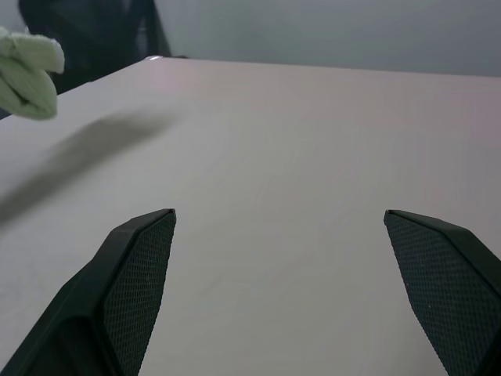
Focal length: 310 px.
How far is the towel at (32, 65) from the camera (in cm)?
35.7
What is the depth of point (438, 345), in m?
0.08
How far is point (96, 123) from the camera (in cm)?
47.2
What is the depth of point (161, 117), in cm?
45.3
